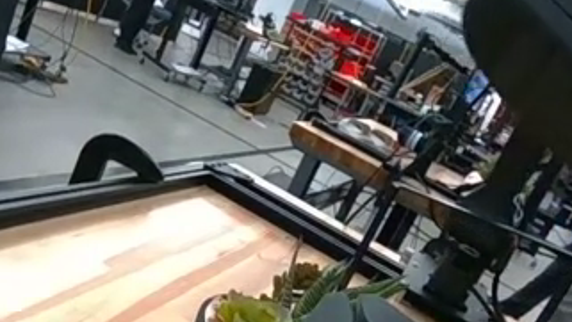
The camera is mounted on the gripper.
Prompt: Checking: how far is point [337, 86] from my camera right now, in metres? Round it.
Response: 5.0 m

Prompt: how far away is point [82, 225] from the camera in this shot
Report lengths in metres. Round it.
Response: 0.5 m

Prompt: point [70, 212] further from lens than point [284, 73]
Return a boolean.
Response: False

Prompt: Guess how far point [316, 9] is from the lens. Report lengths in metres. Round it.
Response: 5.2 m

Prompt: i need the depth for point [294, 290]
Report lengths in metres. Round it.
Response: 0.4 m

